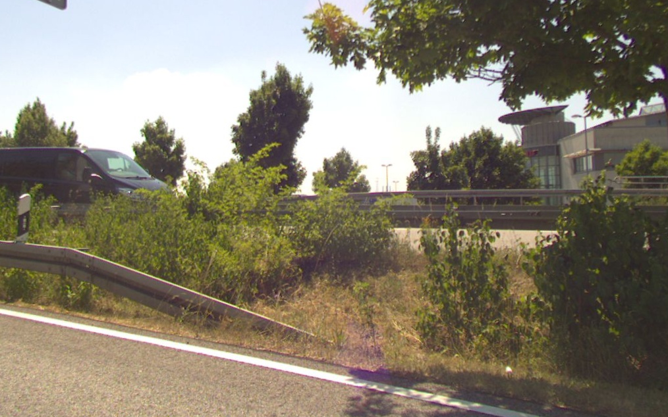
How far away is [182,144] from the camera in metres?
50.3

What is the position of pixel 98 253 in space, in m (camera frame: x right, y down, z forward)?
(-3.12, 0.59, 8.55)

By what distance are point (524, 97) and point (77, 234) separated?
20.1 ft

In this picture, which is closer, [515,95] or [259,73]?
[515,95]

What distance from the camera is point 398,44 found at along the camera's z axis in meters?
5.66

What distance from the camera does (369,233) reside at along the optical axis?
27.3 ft

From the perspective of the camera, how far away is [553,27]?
5.07 meters

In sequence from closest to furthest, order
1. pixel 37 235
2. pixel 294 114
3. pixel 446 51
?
pixel 446 51 → pixel 37 235 → pixel 294 114

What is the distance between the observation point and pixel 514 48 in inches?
231

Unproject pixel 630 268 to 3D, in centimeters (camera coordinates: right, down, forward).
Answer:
(237, 45, 561)

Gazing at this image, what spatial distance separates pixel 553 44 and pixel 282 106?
3069 centimetres

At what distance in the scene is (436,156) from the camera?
1554 inches

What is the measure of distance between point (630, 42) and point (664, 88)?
64 cm

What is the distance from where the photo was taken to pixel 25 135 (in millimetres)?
46316

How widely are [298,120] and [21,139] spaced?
2387 cm

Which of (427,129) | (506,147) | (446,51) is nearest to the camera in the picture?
(446,51)

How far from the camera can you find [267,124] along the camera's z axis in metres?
34.9

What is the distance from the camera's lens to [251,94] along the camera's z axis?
3688 cm

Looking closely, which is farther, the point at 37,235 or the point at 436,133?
the point at 436,133

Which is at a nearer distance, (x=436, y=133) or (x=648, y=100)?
(x=648, y=100)

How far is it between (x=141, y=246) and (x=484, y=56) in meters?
5.14

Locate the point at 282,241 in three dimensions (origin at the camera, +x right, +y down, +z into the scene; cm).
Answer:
(-70, 43, 895)

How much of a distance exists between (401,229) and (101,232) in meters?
4.06
